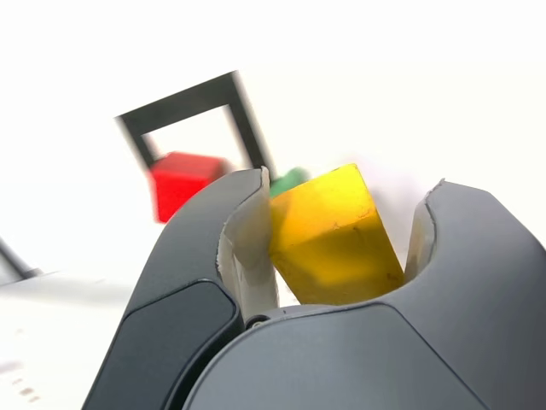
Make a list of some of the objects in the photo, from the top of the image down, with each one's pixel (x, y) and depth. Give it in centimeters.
- black square frame: [222, 90], 22.2 cm
- red cube: [178, 176], 21.2 cm

